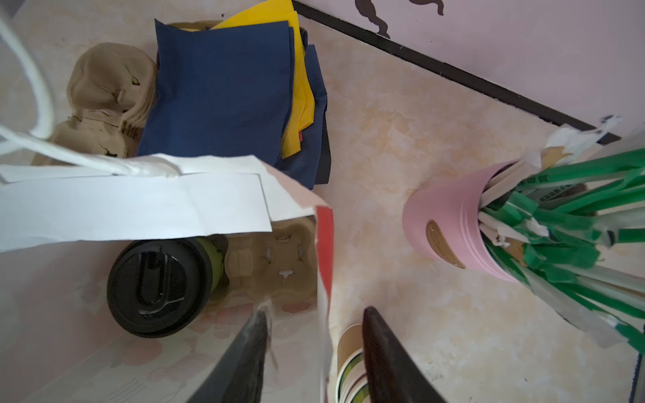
Between the surface at (93,194) and the surface at (166,117), what's closest to the camera? -> the surface at (93,194)
Of the surface at (300,163) and the surface at (353,42), which is a longer way from the camera? -> the surface at (353,42)
Distance of the surface at (79,99) from the lens? Use centimetres. Round it. -> 31cm
Of the surface at (373,186) and the surface at (261,306), which is a longer way from the camera? -> the surface at (373,186)
If you stretched a string from the surface at (373,186) straight to the surface at (79,99), how long would it be? Use centimetres. Round it. -> 43cm
How far off is the surface at (300,163) from the surface at (353,42)? Use centimetres. Round it. -> 25cm
